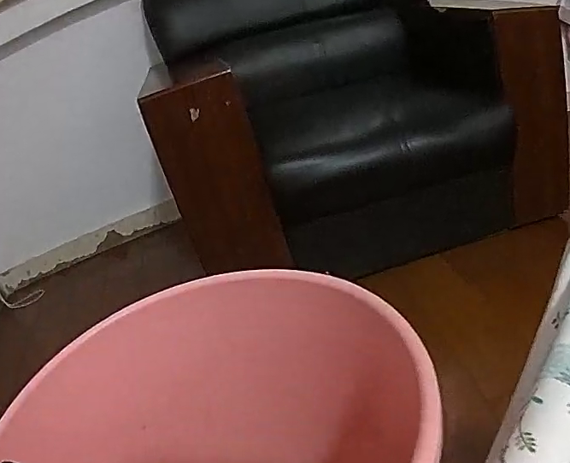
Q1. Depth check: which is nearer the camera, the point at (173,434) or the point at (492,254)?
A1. The point at (173,434).

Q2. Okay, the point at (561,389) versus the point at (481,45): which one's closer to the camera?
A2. The point at (561,389).

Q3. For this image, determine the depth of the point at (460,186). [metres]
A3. ~1.106 meters.

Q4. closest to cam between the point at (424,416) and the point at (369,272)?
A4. The point at (424,416).

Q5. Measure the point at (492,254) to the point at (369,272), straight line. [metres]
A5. ~0.293 meters.

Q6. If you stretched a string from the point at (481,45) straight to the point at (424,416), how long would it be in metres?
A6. ~1.066 meters.

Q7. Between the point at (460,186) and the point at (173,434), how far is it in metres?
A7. ~0.944 meters.

